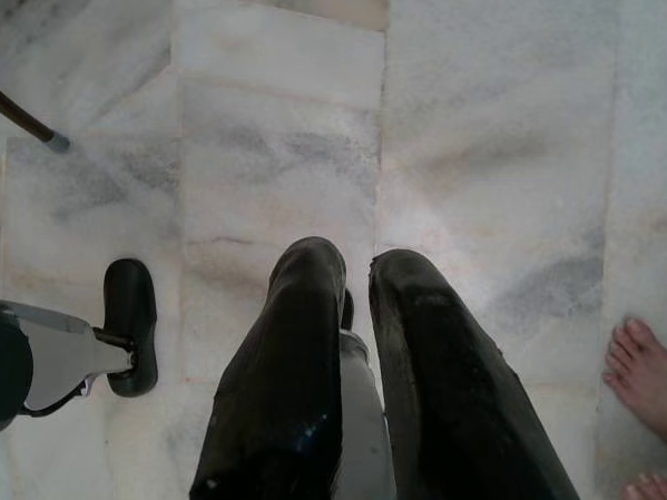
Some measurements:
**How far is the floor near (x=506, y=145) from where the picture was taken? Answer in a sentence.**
In this image, the depth of the floor near (x=506, y=145) is roughly 64.2 centimeters.

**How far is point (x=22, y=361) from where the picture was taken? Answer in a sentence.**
In this image, the depth of point (x=22, y=361) is roughly 33.9 centimeters.

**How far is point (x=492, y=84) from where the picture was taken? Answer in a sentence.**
In this image, the depth of point (x=492, y=84) is roughly 63.8 centimeters.

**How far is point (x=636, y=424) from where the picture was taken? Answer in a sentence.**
In this image, the depth of point (x=636, y=424) is roughly 65.6 centimeters.

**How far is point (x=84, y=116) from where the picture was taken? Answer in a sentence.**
In this image, the depth of point (x=84, y=116) is roughly 64.4 centimeters.

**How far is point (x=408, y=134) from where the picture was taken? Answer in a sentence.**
In this image, the depth of point (x=408, y=134) is roughly 64.0 centimeters.

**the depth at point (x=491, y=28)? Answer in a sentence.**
Seen from the camera, point (x=491, y=28) lies at a depth of 63.5 centimeters.

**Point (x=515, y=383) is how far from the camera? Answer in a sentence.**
The depth of point (x=515, y=383) is 7.0 centimeters.

